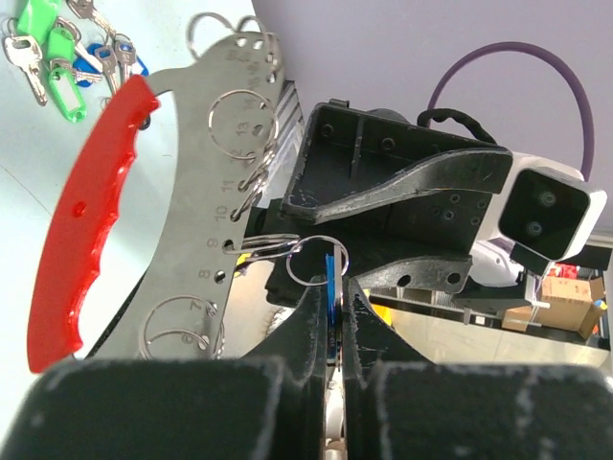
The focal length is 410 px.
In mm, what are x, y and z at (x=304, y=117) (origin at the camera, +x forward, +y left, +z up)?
(830, 3, 226)

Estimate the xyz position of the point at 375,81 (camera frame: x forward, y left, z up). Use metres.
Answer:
(0.712, -0.122, 0.259)

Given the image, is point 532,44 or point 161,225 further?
point 532,44

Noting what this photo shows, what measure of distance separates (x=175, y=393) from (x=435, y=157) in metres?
0.174

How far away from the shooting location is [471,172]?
0.641 ft

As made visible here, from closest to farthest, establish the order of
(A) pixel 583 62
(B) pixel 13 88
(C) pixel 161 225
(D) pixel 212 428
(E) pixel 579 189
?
1. (D) pixel 212 428
2. (E) pixel 579 189
3. (B) pixel 13 88
4. (C) pixel 161 225
5. (A) pixel 583 62

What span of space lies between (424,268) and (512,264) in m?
0.263

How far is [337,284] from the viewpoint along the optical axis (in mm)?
127

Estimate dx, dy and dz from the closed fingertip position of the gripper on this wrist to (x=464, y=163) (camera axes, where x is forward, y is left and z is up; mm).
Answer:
(43, -64, 51)

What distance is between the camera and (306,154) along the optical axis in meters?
0.187

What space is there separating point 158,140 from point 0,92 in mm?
170

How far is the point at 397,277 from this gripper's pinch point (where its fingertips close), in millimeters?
71

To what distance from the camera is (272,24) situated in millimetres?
695

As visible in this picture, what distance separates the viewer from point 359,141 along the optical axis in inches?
7.83

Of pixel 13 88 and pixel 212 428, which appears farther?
pixel 13 88

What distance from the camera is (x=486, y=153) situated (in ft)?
0.632

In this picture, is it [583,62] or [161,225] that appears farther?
[583,62]

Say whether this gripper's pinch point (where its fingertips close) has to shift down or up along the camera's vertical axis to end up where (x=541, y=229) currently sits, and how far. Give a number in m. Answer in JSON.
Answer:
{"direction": "up", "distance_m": 0.020}

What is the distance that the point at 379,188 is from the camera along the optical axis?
0.168 meters

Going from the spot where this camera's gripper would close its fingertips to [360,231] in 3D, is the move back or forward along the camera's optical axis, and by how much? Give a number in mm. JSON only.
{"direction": "forward", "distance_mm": 71}

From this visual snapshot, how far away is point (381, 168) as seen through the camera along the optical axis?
0.195m

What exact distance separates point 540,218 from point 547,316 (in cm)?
481.2

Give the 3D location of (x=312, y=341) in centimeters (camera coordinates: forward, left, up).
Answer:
(8.4, -0.1, -2.3)

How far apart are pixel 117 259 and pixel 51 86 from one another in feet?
0.599

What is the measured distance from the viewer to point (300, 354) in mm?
78

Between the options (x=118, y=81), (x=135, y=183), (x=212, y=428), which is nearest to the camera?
(x=212, y=428)

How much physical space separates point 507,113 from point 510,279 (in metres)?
0.373
